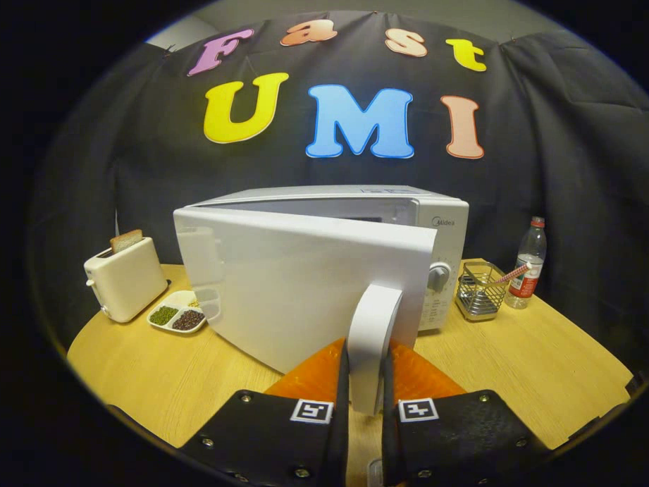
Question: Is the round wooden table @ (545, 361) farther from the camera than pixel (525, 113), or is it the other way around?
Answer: Pixel (525, 113)

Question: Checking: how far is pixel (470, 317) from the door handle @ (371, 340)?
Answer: 33.1 cm

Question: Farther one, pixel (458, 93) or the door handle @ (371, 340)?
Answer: Pixel (458, 93)

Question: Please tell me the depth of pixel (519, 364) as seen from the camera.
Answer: 19.7 cm

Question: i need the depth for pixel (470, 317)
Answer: 32.9 cm

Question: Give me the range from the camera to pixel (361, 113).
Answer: 62.8 cm

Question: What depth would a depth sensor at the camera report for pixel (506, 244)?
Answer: 68.6 cm

